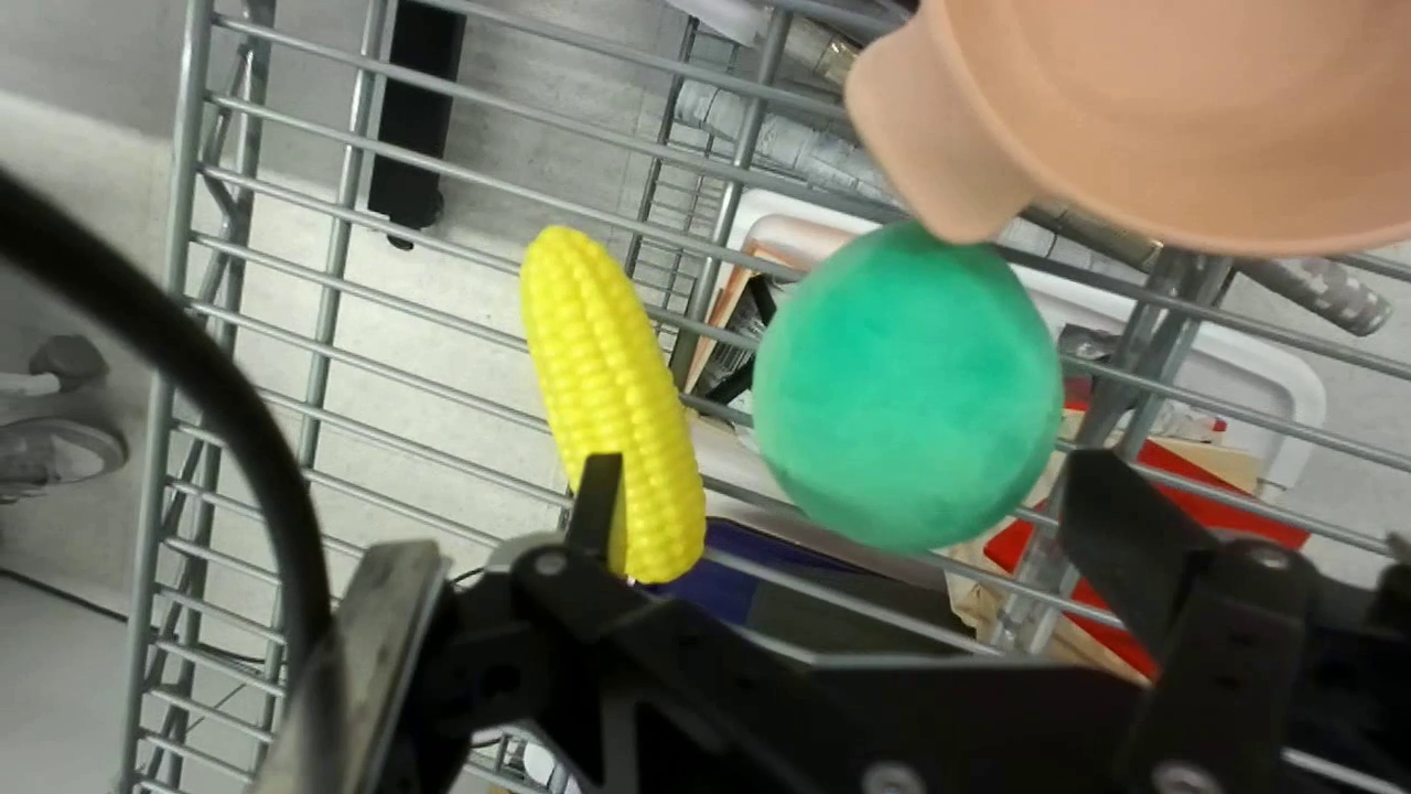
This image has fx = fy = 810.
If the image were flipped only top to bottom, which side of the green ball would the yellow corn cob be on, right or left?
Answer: left
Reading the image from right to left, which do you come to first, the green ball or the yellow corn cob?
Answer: the green ball
